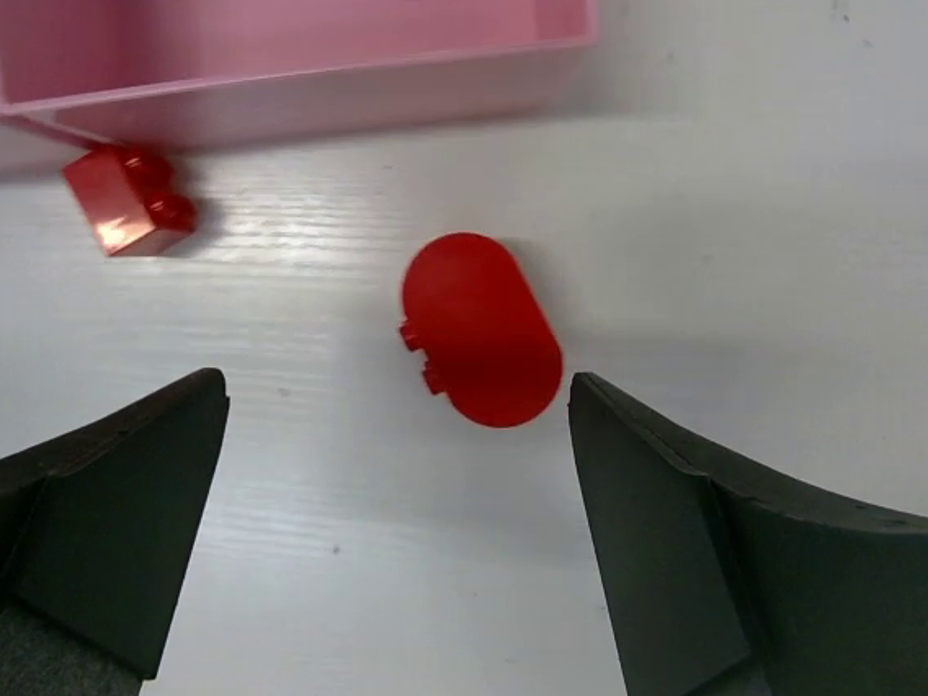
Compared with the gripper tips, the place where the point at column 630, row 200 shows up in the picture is higher.
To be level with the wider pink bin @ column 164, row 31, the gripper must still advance 0.133 metres.
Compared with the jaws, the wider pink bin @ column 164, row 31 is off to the left.
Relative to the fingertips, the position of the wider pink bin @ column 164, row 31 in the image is higher.
